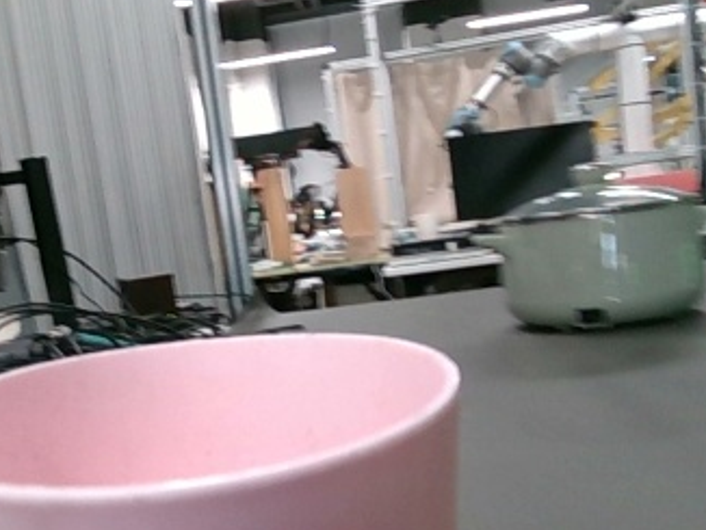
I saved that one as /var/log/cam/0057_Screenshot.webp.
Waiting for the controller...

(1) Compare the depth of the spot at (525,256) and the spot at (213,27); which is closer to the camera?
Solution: spot at (525,256)
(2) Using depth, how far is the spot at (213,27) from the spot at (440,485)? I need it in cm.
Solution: 171.0
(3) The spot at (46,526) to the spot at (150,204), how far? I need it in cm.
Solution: 285.0
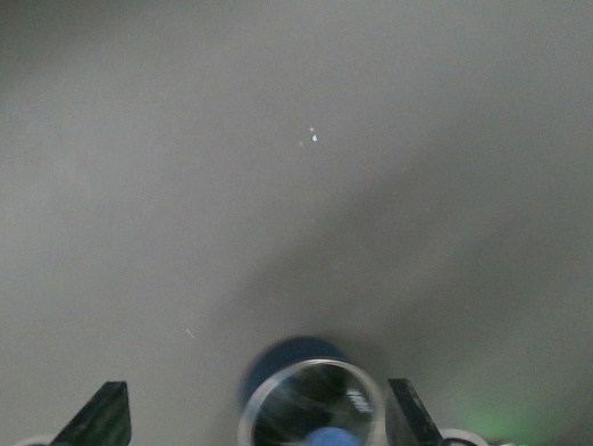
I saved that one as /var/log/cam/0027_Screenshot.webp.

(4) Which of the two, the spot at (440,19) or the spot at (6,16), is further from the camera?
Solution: spot at (440,19)
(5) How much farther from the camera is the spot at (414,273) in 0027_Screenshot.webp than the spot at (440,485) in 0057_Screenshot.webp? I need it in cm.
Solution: 50.9
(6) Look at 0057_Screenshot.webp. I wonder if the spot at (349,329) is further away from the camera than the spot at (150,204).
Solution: Nope.
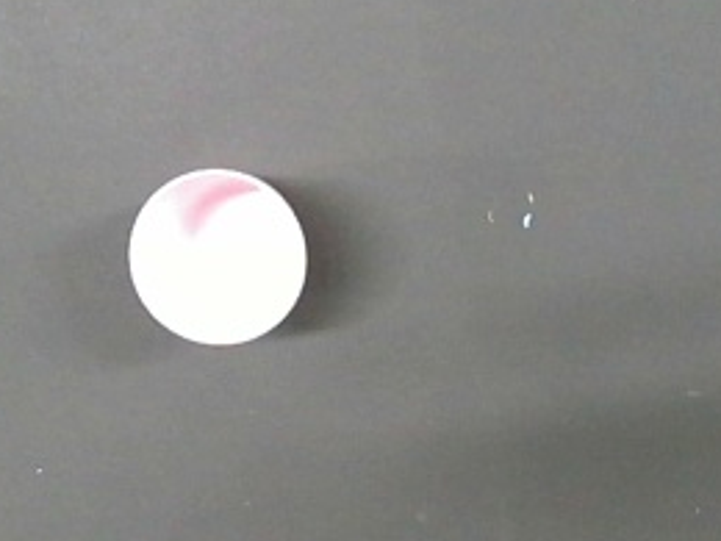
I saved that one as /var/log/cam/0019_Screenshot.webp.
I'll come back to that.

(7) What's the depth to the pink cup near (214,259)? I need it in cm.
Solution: 46.8
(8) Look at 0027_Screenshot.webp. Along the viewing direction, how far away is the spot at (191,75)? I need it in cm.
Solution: 50.6
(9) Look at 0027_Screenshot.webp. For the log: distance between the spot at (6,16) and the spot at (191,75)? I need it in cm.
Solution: 19.3
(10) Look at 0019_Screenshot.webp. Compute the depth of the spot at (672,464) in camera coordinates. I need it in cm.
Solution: 56.7
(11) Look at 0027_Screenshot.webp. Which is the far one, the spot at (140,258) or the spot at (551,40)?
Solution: spot at (551,40)
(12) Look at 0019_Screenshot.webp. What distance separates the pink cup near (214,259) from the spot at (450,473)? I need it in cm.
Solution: 18.6
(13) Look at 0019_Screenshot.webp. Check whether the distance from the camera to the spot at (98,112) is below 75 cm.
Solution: Yep.
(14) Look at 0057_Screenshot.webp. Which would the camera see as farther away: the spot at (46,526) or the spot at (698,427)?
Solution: spot at (698,427)
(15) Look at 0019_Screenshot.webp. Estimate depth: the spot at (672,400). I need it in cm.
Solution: 56.0
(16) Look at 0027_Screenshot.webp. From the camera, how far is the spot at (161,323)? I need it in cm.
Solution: 52.8
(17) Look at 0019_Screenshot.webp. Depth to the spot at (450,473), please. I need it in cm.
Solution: 56.7
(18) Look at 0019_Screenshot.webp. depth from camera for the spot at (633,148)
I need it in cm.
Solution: 53.6
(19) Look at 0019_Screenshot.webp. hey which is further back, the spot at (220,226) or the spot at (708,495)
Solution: spot at (708,495)
